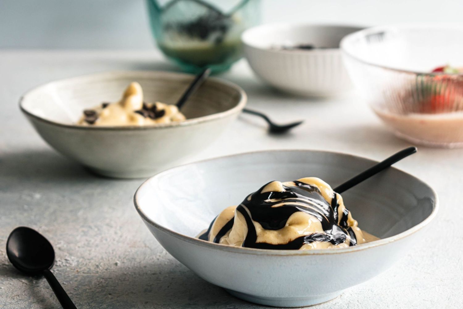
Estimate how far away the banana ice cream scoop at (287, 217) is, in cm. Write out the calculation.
Edge pixels: (197, 236), (360, 228)
Real size ≈ 9.3 cm
Apparent size = sqrt((360 - 197)^2 + (236 - 228)^2) = 163 px
Focal length ≈ 1020 px
Depth = focal length * real size / apparent size = 1020 * 9.3 / 163 = 58.2 cm
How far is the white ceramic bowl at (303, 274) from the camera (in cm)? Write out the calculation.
Edge pixels: (133, 205), (437, 205)
Real size ≈ 18.4 cm
Apparent size = 437 - 133 = 304 px
Depth = focal length * real size / apparent size = 1020 * 18.4 / 304 = 61.7 cm
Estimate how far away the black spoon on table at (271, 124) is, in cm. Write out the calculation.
Edge pixels: (242, 111), (301, 124)
Real size ≈ 5.3 cm
Apparent size = sqrt((301 - 242)^2 + (124 - 111)^2) = 60 px
Depth = focal length * real size / apparent size = 1020 * 5.3 / 60 = 90.1 cm
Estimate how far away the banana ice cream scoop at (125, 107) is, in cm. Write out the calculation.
Edge pixels: (77, 121), (185, 117)
Real size ≈ 8.4 cm
Apparent size = sqrt((185 - 77)^2 + (121 - 117)^2) = 108 px
Depth = focal length * real size / apparent size = 1020 * 8.4 / 108 = 79.3 cm
